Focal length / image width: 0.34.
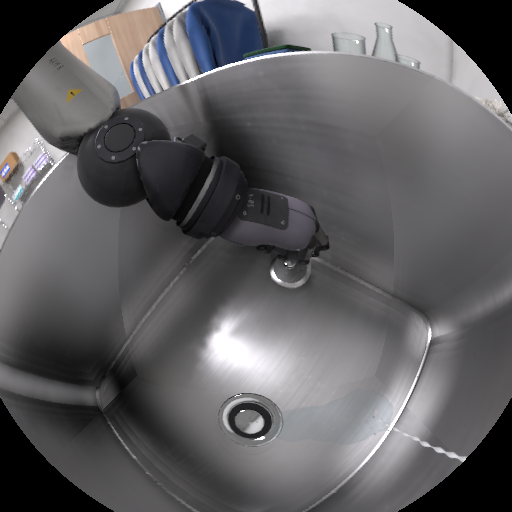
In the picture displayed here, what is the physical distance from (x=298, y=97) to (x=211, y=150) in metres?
0.16

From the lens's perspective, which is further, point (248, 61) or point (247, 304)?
point (247, 304)

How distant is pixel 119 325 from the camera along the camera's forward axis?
0.762ft

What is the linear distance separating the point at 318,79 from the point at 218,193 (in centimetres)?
13.4

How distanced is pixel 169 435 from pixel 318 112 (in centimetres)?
46.4

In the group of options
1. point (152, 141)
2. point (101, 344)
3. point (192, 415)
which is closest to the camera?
point (152, 141)

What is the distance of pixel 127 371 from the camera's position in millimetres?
219

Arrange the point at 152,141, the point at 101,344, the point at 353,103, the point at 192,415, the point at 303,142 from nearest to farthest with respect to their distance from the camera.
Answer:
the point at 152,141, the point at 353,103, the point at 303,142, the point at 192,415, the point at 101,344

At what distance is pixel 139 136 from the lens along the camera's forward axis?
6.2cm

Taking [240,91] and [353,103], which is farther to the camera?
[240,91]

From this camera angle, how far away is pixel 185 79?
0.47 meters

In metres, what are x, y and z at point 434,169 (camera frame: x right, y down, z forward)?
(0.148, -0.072, 0.079)

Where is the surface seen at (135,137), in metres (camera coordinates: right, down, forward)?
(-0.062, -0.061, 0.061)

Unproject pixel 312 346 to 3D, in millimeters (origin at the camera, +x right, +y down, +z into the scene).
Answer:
(78, 125, 212)

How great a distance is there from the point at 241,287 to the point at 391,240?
227 millimetres

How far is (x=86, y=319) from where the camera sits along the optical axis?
173 millimetres

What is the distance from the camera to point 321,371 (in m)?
0.19

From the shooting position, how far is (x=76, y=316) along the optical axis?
6.16 inches

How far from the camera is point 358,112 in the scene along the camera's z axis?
0.304 feet

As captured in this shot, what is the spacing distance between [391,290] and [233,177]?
27.2 centimetres

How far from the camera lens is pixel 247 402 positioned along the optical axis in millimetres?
182

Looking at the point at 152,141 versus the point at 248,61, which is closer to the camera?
the point at 152,141

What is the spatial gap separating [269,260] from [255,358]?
0.16 metres
